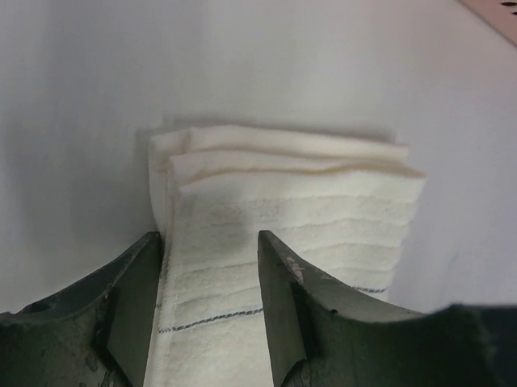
Operator check: the towel at column 329, row 193 left or right of TCP? Tell me briefly. Right for the towel at column 329, row 193.
How far should I advance the hand so its fingertips are level with the towel at column 329, row 193? No need to be exact. Tell me briefly. About 1 inch along the axis.
